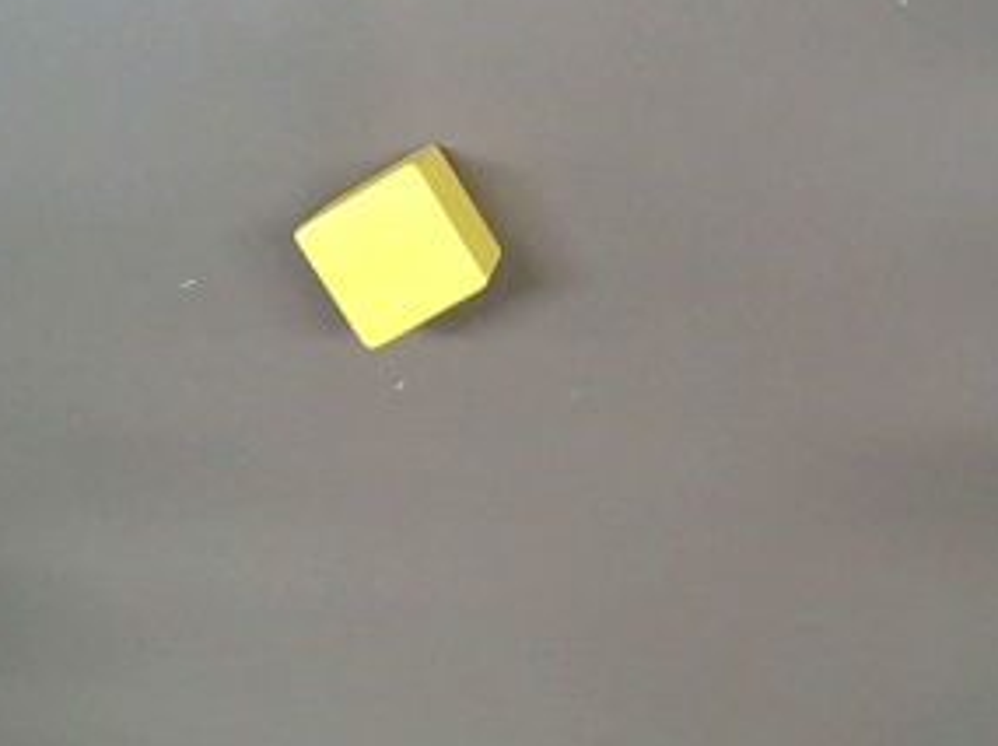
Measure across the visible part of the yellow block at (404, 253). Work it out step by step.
True span ≈ 4.9 cm
Edge pixels: (364, 187), (440, 312)
Span in pixels = √((440 - 364)² + (312 - 187)²) = 146 px
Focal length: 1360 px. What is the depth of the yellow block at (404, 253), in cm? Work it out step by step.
Depth = focal length × true span / span in pixels = 1360 × 4.9 / 146 = 45.6 cm
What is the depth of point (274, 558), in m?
0.54
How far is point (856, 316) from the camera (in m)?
0.50
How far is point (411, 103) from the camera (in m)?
0.49
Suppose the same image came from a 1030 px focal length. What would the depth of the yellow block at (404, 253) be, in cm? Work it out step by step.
Depth = focal length × true span / span in pixels = 1030 × 4.9 / 146 = 34.6 cm
